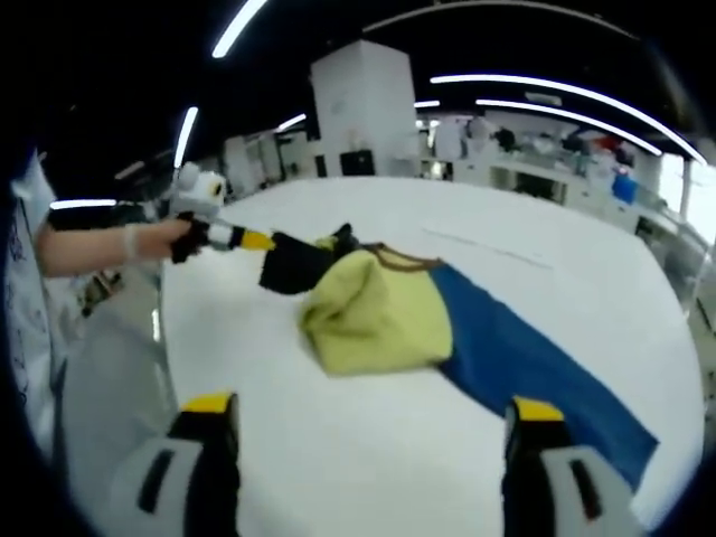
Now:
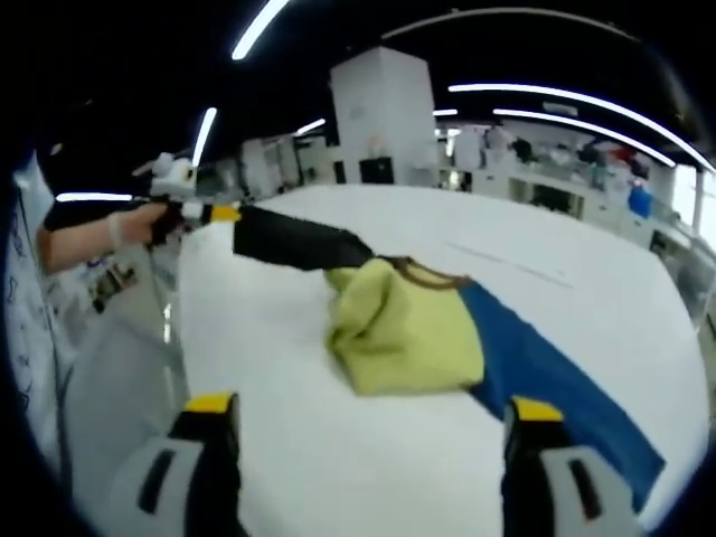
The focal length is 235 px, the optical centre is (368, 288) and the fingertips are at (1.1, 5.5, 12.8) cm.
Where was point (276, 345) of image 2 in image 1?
[253, 330]
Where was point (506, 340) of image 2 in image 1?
[476, 318]
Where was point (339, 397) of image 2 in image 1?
[313, 379]
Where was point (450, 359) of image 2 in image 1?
[420, 338]
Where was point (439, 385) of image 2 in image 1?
[407, 363]
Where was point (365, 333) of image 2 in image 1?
[339, 315]
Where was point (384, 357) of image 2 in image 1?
[356, 339]
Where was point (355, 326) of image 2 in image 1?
[330, 307]
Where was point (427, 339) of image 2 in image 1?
[400, 321]
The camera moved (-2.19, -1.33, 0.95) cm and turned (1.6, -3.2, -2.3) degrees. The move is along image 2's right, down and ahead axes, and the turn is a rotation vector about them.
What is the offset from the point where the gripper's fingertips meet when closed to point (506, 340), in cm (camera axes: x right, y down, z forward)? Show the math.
Same point in image 1: (476, 318)
Lens distortion: too large to triangulate
Depth by eye ≈ 25.5 cm
Right of the camera ≈ 17.4 cm
Down from the camera ≈ 6.6 cm
Offset = (right, down, depth) - fingertips = (17.4, 6.6, 25.5) - (1.1, 5.5, 12.8) = (16.3, 1.1, 12.7) cm
Between the fingers? no
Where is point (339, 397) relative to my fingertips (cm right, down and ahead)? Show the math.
Same point in image 1: (313, 379)
Lens distortion: too large to triangulate
Depth by eye ≈ 22.9 cm
Right of the camera ≈ -3.1 cm
Down from the camera ≈ 11.6 cm
Offset = (right, down, depth) - fingertips = (-3.1, 11.6, 22.9) - (1.1, 5.5, 12.8) = (-4.2, 6.1, 10.1) cm
Between the fingers? no
